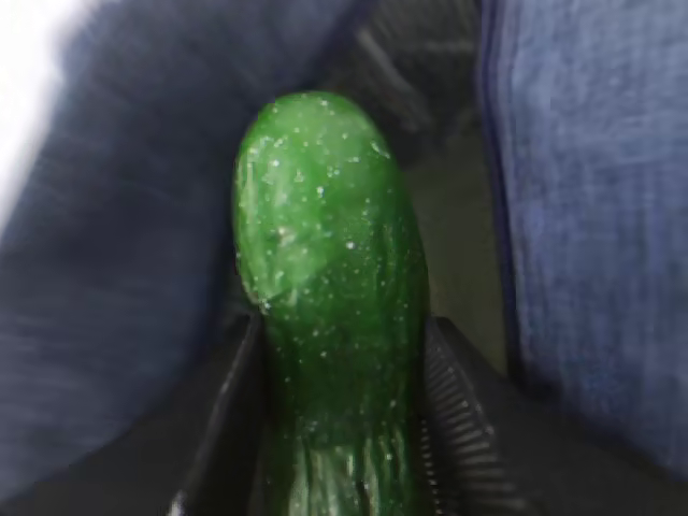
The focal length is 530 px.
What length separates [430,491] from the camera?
10.6 centimetres

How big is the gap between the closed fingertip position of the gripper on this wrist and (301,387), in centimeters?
2.2

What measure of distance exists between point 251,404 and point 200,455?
3.1 centimetres

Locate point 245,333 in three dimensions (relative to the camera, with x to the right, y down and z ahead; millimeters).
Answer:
(-20, 19, 104)

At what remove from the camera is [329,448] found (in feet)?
0.33

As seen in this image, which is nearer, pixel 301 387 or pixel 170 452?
pixel 170 452

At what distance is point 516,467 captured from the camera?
0.213 ft

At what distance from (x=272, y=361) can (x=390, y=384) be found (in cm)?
2.4

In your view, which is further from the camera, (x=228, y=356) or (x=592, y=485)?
(x=228, y=356)

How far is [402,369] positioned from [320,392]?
17 mm

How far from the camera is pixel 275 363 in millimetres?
103

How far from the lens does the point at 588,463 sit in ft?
0.22

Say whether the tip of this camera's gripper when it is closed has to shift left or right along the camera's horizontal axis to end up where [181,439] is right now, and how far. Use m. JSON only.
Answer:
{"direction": "left", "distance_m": 0.021}

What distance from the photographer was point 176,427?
0.245ft

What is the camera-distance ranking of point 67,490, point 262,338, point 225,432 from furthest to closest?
point 262,338, point 225,432, point 67,490

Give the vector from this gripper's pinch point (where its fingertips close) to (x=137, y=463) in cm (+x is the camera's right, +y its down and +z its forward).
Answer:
(-2.5, 0.2, -5.6)

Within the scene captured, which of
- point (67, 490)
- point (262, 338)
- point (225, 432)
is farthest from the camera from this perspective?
point (262, 338)

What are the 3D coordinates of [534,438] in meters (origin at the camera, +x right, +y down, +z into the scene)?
(0.026, 0.027, 0.072)

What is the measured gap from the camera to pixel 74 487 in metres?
0.06

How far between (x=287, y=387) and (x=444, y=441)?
0.101ft

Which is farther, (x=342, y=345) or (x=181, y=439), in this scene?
(x=342, y=345)

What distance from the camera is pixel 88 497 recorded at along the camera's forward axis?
0.06m

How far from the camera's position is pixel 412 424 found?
0.10 meters

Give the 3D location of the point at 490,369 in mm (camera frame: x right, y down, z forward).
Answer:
(25, 23, 93)

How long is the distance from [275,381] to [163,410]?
2.8 centimetres

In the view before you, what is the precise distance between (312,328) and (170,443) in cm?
3.5
